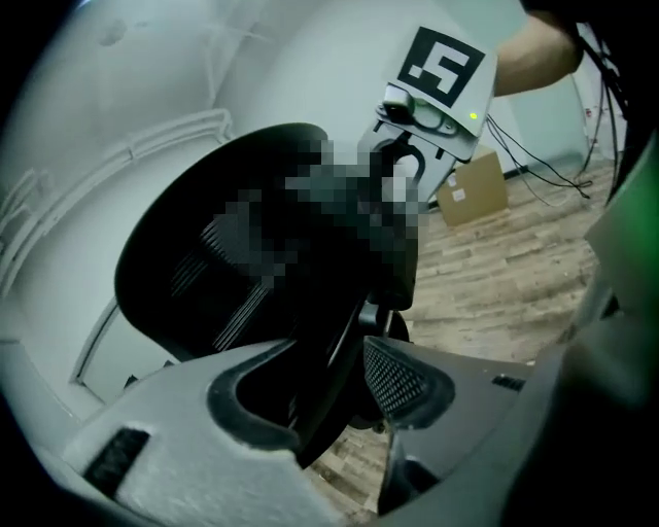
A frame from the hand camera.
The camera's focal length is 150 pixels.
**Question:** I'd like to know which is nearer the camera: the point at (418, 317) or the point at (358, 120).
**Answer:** The point at (418, 317)

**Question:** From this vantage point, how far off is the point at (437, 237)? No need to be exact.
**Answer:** 154 cm

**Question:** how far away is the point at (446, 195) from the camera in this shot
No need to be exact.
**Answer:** 130 cm

